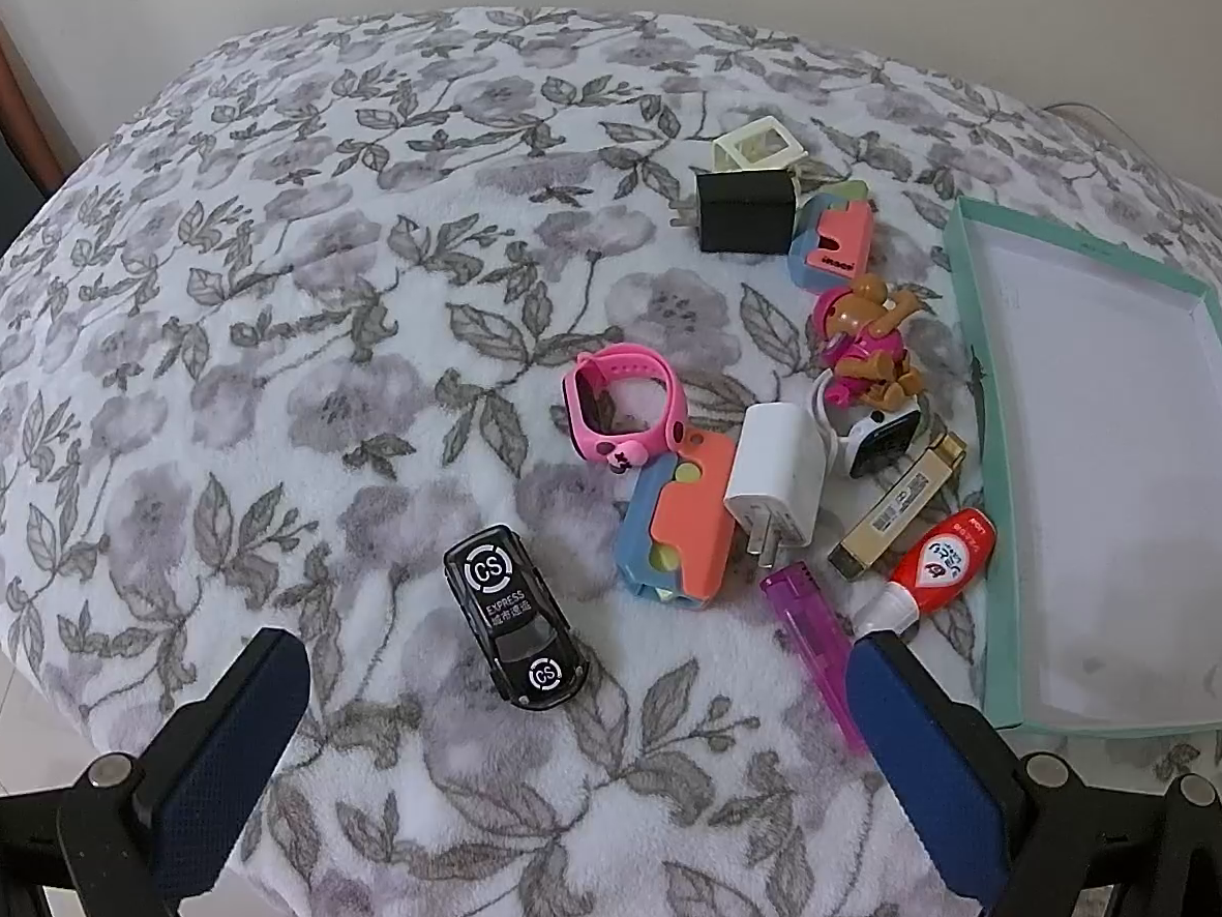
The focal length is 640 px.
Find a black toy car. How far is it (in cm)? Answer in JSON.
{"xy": [527, 641], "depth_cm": 22.2}
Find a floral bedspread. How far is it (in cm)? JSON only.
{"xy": [274, 352], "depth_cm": 32.9}
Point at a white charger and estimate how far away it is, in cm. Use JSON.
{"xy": [780, 464], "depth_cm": 22.5}
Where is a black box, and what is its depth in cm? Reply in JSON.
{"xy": [745, 211], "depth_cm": 30.7}
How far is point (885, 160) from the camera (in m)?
0.362
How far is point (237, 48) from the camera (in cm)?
60.8
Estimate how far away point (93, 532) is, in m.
0.283
